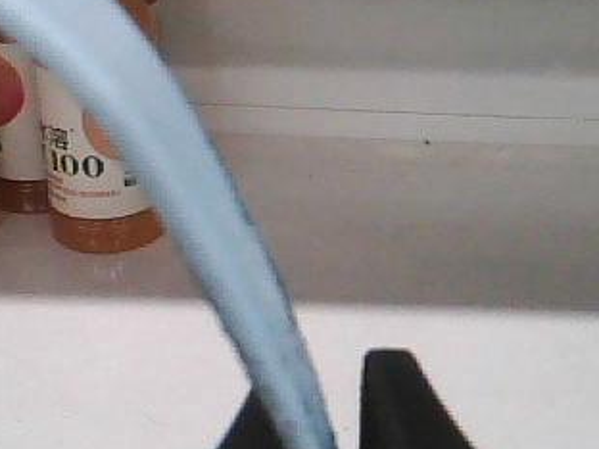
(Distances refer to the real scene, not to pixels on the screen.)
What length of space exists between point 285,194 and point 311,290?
0.095 meters

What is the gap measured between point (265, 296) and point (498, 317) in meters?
0.382

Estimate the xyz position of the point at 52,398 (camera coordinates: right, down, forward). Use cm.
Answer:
(-9.7, 6.9, 38.5)

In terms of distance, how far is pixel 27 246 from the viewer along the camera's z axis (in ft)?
1.601

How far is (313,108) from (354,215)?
13.9 cm

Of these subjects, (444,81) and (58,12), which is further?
(444,81)

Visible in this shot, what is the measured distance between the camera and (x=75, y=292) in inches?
17.67

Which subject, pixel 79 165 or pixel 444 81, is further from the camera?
pixel 444 81

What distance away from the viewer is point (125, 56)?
83mm

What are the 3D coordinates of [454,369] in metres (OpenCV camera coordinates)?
(0.068, 0.064, 0.418)

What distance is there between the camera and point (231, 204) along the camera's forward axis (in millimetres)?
90

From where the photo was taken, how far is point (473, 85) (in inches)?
25.11

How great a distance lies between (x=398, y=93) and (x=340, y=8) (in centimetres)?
7.1

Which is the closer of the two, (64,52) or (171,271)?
(64,52)

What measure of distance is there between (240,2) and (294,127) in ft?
0.292

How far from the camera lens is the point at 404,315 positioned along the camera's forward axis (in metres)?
0.452

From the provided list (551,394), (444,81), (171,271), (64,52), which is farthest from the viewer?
(444,81)

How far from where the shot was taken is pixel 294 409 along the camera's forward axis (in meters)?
0.091

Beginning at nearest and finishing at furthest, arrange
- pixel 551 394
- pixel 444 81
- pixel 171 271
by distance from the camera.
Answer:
pixel 551 394 < pixel 171 271 < pixel 444 81

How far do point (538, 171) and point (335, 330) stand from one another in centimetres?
23.0

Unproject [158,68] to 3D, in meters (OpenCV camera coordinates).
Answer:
(-0.013, -0.014, 0.087)

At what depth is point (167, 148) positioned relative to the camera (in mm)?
84

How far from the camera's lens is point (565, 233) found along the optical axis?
538 mm
